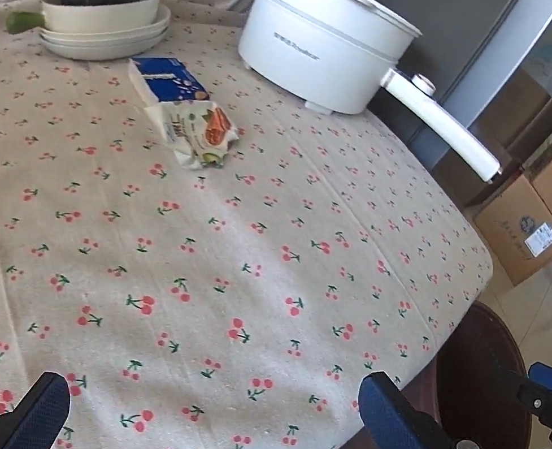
### Guess how far the white electric pot located at [326, 42] is from the lens.
A. 39 cm
B. 157 cm
C. 62 cm
D. 99 cm
A

### Please tell me the depth of point [202, 335] as seen from the camera.
A. 66 cm
B. 21 cm
C. 37 cm
B

### Which is farther away in this picture, the cherry-print tablecloth located at [142, 262] or the blue-white carton located at [168, 78]?
A. the cherry-print tablecloth
B. the blue-white carton
B

### Which one's nearer, point [100, 23] or point [281, 60]?
A. point [100, 23]
B. point [281, 60]
A

### Can you tell how far point [301, 195] is from the camera?
A. 327 cm
B. 151 cm
C. 70 cm
D. 33 cm
D

### Depth difference? the crumpled snack wrapper located at [201, 132] vs. point [373, 396].
A. 22 cm
B. 42 cm
A

### Give the 3D distance separating the cherry-print tablecloth located at [142, 262] and the white electric pot located at [326, 42].
A. 57 cm
B. 35 cm
B

